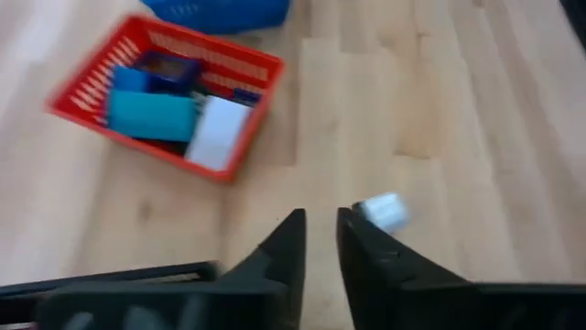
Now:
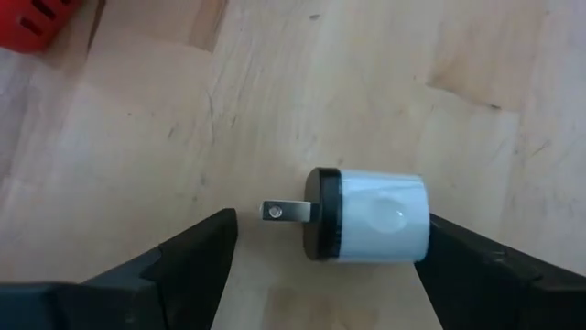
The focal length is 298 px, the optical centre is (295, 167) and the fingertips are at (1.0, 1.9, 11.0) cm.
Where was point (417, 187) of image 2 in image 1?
[394, 202]
